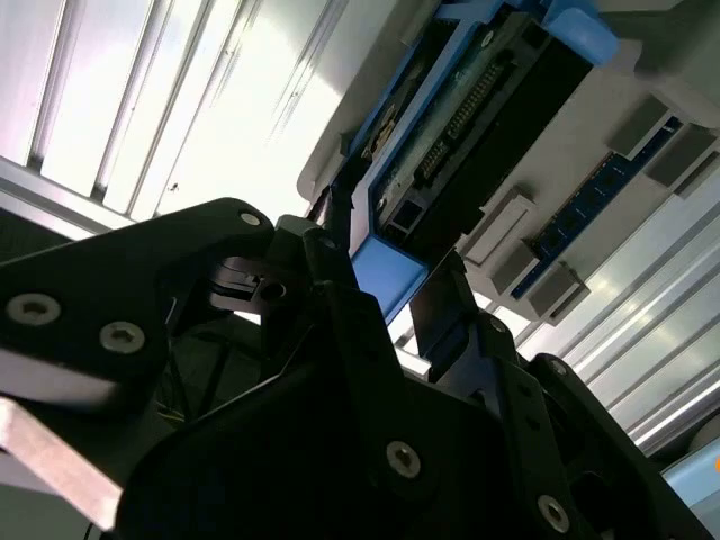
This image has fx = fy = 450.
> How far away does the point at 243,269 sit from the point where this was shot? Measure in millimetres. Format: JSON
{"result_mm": 100}
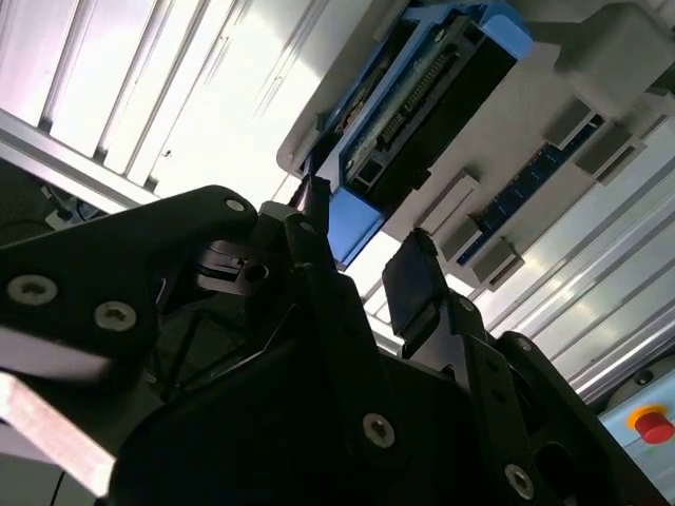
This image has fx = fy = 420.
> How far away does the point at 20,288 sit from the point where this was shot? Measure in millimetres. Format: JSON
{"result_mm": 61}
